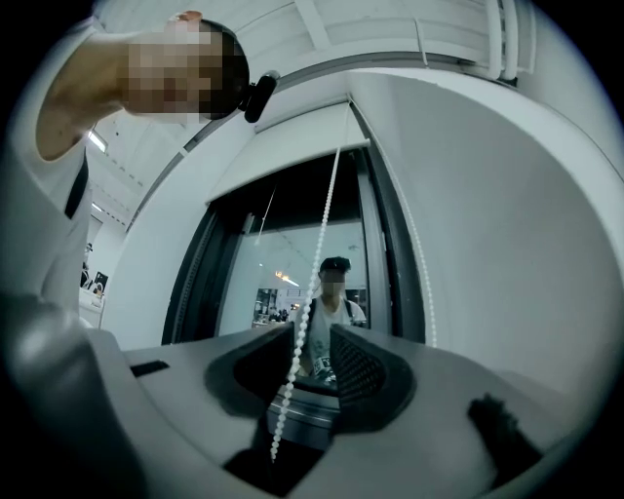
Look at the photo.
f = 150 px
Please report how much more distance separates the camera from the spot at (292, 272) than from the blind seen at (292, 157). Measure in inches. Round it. 4 inches
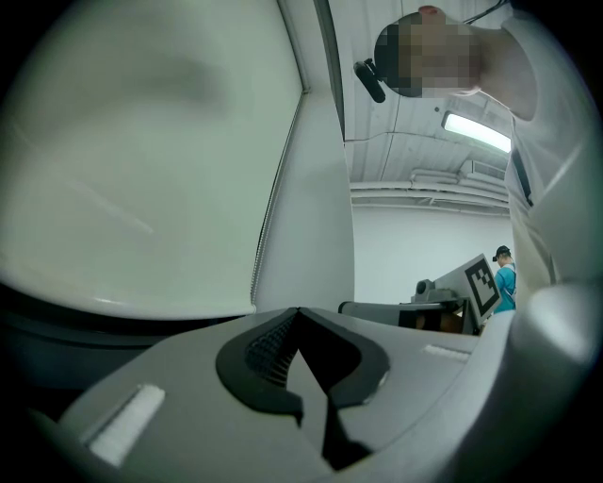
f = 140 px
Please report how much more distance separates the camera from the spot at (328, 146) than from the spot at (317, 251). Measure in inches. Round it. 5 inches
